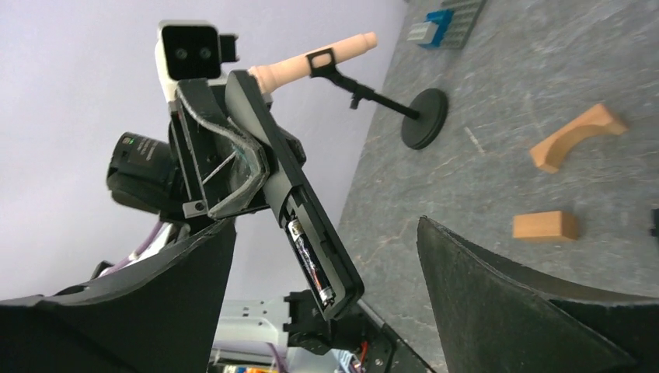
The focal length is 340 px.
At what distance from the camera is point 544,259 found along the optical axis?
34.3cm

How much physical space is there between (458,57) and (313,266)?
55.0cm

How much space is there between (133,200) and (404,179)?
1.474ft

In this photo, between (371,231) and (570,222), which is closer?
(570,222)

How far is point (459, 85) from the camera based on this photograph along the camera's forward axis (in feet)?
1.815

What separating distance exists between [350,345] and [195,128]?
464 mm

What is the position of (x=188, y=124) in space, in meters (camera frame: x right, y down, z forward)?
(-0.097, -0.043, 0.233)

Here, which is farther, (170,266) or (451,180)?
(451,180)

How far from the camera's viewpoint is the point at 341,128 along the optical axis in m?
0.857

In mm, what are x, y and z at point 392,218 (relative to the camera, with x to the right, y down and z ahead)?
(119, 59, 624)

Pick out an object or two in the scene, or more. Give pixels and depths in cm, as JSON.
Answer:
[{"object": "remote control", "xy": [297, 203], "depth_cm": 15.7}]

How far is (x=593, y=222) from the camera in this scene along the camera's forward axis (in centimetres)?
31.1

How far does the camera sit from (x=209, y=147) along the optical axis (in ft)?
0.762

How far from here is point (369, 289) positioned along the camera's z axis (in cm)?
62.0

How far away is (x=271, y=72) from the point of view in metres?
0.514

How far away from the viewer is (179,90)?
9.11 inches

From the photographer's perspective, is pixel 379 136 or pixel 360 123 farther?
pixel 360 123

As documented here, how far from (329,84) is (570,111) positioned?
566 mm
